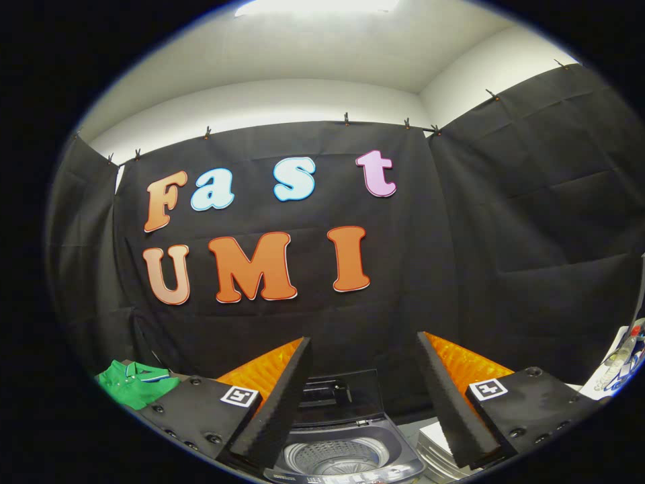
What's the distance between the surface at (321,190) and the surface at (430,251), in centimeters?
62.2cm

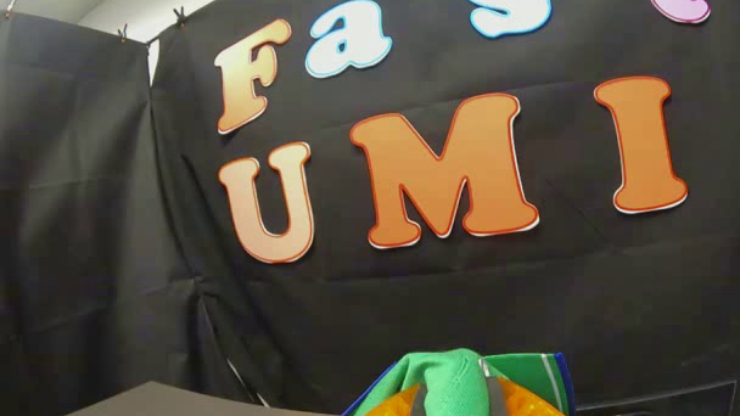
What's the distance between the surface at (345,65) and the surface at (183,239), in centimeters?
80.6cm

